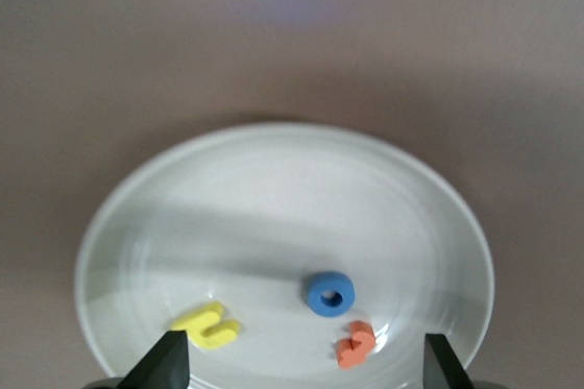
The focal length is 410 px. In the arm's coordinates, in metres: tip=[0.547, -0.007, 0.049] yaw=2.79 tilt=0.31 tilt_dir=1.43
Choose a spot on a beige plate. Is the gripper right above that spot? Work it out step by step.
Beige plate: pixel (282, 184)
Spot straight below the gripper: (307, 270)
Gap right in the picture ≈ -0.010 m
Gap up in the picture ≈ 0.051 m
Picture right, in the arm's axes = (cos(yaw), sin(yaw)) = (cos(2.79), sin(2.79)) = (-0.939, 0.344)
Picture up, in the arm's axes = (-sin(yaw), cos(yaw)) = (-0.344, -0.939)
Move = gap right × picture right + gap up × picture up = -0.010 × (-0.939, 0.344) + 0.051 × (-0.344, -0.939) = (-0.008, -0.051) m
New position = tip + move = (0.547, -0.007) + (-0.008, -0.051) = (0.539, -0.058) m
Length of the move = √((-0.008)² + (-0.051)²) = 0.052 m
Lined up (within 0.02 m)? 0.052 ≥ 0.02, so no
